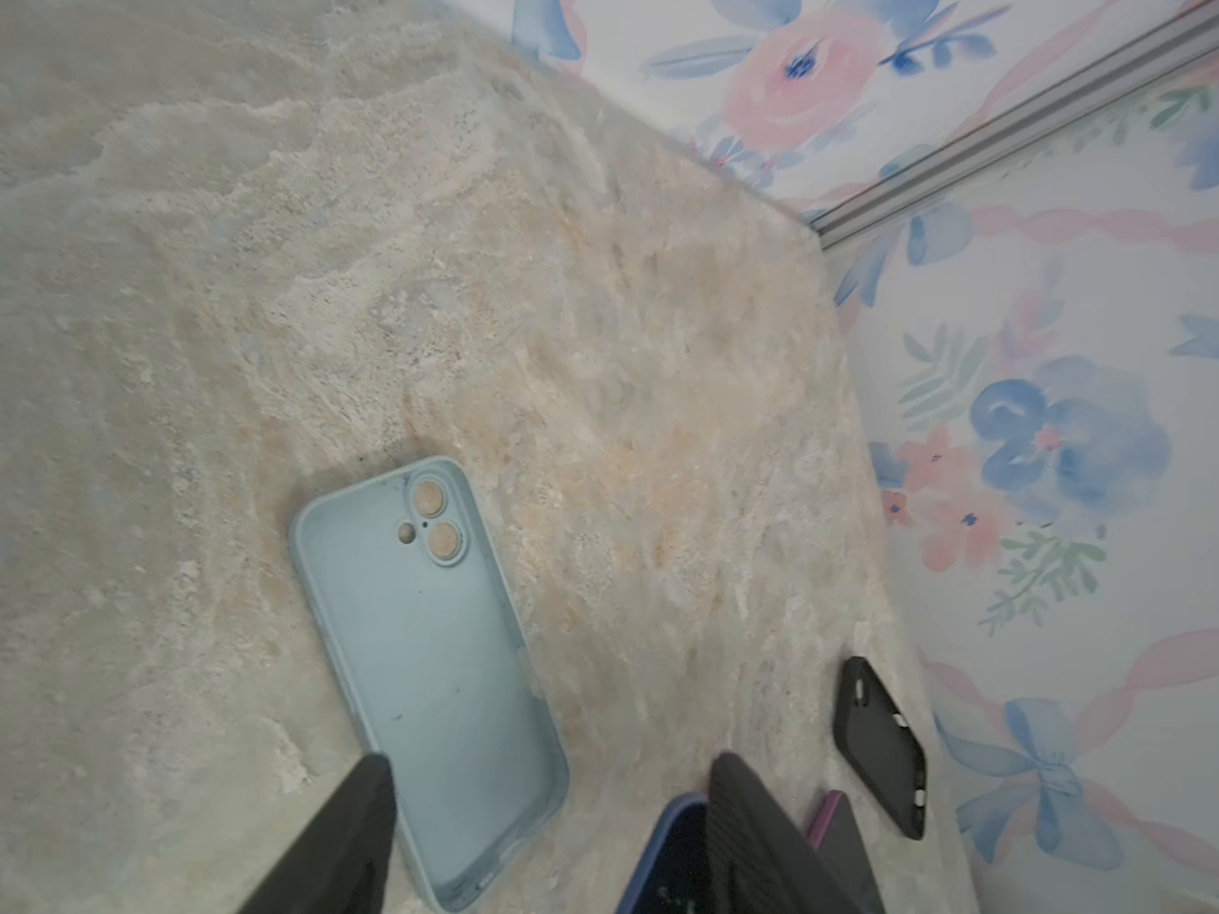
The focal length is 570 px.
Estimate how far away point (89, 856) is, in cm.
15.1
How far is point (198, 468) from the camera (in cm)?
18.7
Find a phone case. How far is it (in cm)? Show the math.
Position in the image: (410, 608)
Edges: (366, 481), (506, 862)
Span in pixels = √((506 − 366)² + (862 − 481)²) = 406 px
Real span ≈ 15.4 cm
Distance from the camera = focal length × real span / span in pixels = 570 × 15.4 / 406 = 21.6 cm
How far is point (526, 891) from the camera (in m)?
0.23
